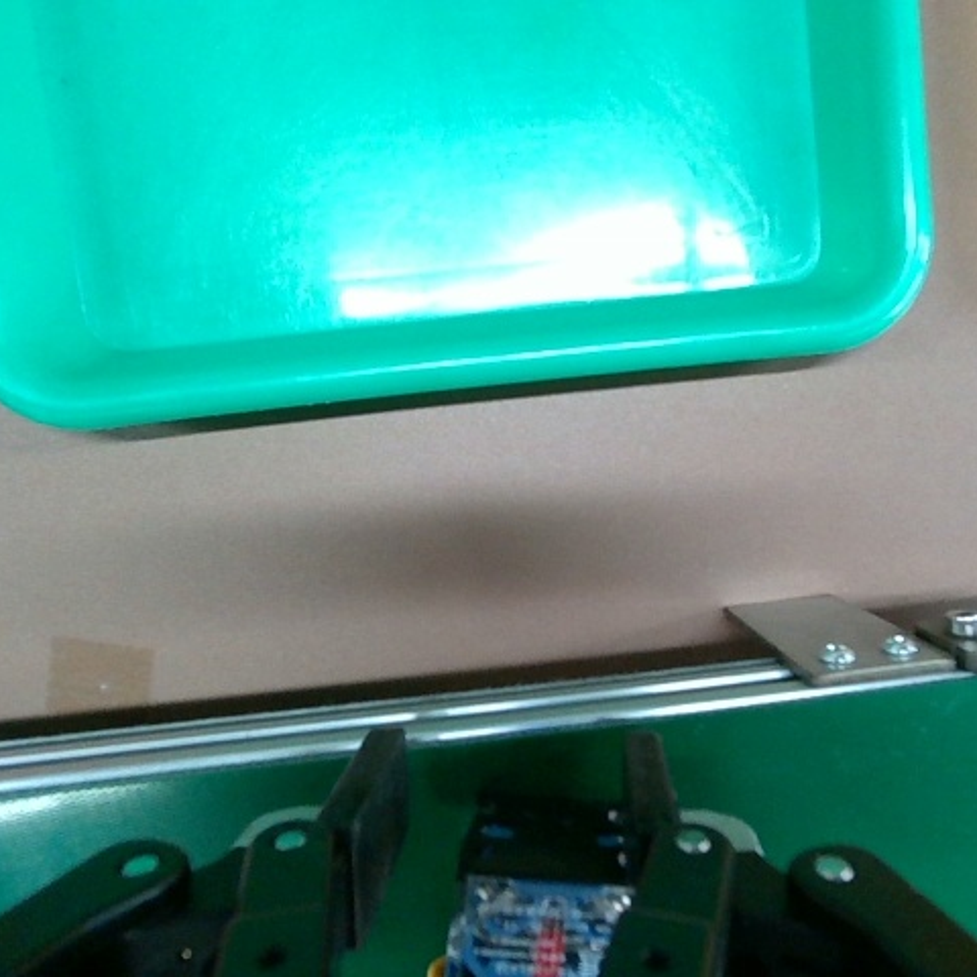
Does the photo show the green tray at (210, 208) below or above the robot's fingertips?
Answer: above
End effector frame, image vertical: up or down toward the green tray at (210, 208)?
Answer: up
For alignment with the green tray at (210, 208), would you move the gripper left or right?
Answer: left
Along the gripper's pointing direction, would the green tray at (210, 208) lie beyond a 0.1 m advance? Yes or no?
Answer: no
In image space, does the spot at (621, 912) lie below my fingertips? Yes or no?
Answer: yes
